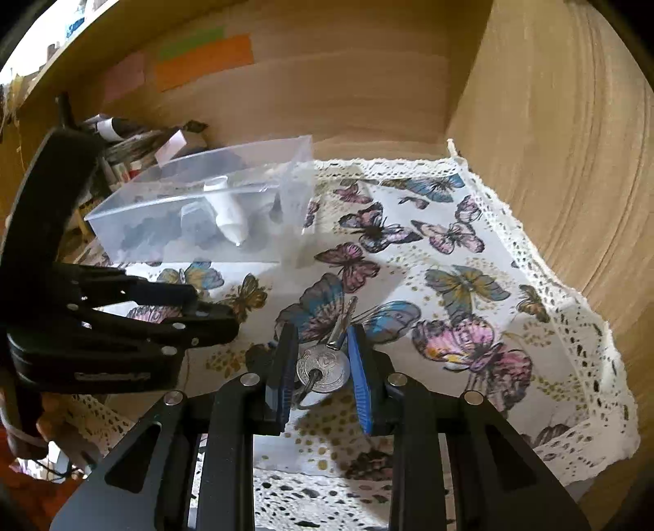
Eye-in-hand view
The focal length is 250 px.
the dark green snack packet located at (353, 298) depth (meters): Not found
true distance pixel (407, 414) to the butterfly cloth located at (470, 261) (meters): 0.181
